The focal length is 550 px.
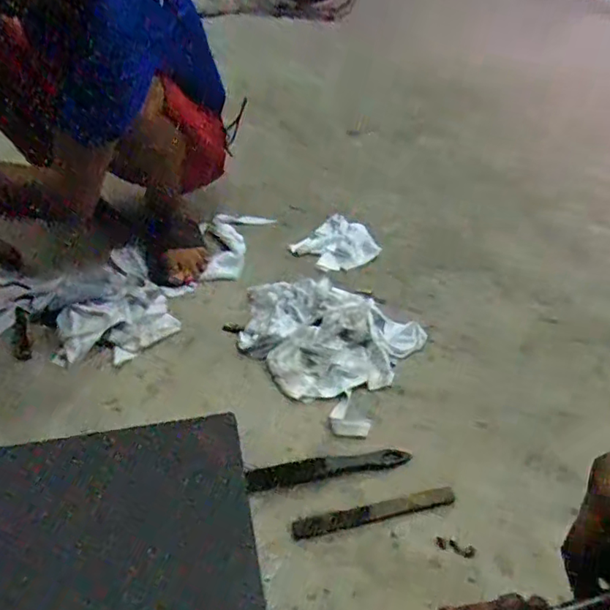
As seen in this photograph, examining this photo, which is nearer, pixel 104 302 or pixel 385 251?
pixel 104 302

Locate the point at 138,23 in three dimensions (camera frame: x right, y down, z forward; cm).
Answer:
(-30.6, -51.7, 102.0)

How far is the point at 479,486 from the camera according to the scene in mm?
840

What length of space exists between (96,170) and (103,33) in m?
0.284

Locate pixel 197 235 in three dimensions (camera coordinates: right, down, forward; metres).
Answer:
(-0.253, -0.164, 1.304)

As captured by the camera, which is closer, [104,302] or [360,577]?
[360,577]

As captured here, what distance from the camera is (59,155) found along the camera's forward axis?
1.195 m

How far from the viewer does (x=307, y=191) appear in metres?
1.550

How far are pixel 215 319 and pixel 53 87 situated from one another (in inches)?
23.00

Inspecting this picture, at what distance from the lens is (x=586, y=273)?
4.025 feet

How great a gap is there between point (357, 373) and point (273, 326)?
0.181m

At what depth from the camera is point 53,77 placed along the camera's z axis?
1.124 m

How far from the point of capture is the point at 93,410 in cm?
95.2

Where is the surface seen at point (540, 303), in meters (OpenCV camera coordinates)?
(0.508, -0.004, 1.194)

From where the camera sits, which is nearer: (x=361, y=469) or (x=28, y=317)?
(x=361, y=469)

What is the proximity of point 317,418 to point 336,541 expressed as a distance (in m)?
0.207

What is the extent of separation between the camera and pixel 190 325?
1.085m

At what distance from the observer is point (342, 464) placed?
2.745 feet

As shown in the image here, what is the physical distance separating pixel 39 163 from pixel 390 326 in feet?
2.763

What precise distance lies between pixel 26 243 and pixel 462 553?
41.80 inches

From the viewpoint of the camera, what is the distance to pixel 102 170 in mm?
1216

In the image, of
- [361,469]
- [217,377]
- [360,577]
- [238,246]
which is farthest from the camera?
[238,246]

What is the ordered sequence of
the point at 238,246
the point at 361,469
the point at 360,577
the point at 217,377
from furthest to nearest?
the point at 238,246 → the point at 217,377 → the point at 361,469 → the point at 360,577
